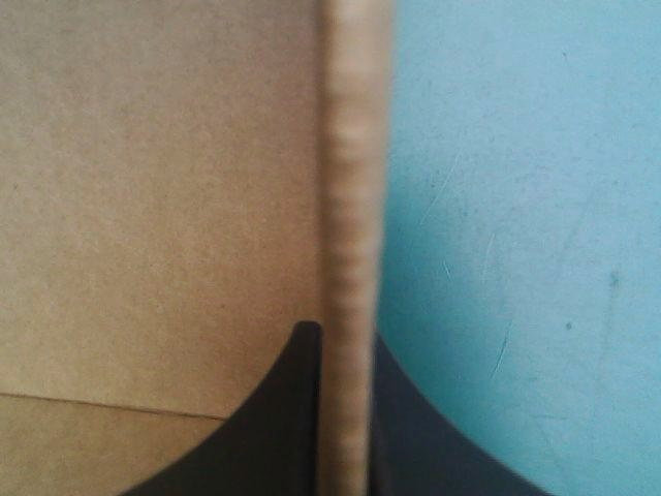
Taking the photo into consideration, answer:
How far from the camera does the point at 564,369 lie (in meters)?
0.299

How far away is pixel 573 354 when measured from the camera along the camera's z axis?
29.9cm

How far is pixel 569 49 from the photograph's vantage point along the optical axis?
1.069 feet

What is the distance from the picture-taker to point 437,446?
0.234ft

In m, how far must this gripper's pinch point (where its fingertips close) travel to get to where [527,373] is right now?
0.222

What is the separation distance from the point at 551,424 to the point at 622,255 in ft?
0.348

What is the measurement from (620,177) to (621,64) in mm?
71

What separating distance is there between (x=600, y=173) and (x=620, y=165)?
0.012 m

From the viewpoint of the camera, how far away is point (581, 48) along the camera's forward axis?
32.4 cm

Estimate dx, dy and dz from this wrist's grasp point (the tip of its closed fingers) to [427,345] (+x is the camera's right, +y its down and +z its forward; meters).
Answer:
(0.059, 0.043, 0.195)

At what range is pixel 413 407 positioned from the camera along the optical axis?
8.2cm

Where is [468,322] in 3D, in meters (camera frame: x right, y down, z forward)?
(0.085, 0.061, 0.315)

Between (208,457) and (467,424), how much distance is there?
274mm

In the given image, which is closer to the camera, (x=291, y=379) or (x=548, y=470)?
(x=291, y=379)

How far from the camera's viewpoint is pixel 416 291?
0.325 m

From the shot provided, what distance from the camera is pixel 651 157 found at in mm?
305

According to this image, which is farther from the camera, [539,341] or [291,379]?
[539,341]

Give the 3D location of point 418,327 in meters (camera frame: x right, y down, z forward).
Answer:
(0.056, 0.065, 0.321)

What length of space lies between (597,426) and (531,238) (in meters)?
0.111

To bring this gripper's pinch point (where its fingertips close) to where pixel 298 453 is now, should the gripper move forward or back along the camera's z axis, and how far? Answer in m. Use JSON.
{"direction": "back", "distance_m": 0.054}

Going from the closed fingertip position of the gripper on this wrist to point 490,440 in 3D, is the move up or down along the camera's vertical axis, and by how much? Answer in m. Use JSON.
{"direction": "down", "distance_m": 0.095}

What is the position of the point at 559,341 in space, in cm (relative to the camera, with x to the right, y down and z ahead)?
(13.5, 6.9, 30.2)

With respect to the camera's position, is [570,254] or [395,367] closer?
[395,367]

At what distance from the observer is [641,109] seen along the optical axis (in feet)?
1.017
